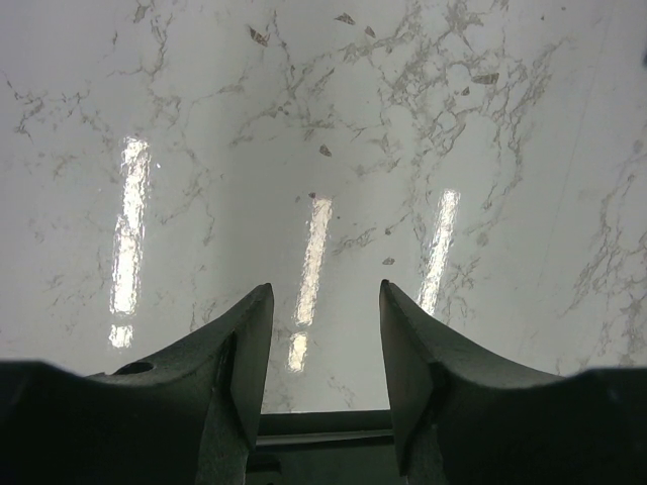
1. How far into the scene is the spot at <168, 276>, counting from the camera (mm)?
277 millimetres
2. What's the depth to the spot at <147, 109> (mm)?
250 millimetres
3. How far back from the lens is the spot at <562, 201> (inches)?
15 inches
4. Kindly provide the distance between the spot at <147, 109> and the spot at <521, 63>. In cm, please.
29 centimetres
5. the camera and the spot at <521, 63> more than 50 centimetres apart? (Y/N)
N
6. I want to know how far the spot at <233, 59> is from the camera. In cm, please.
26 centimetres
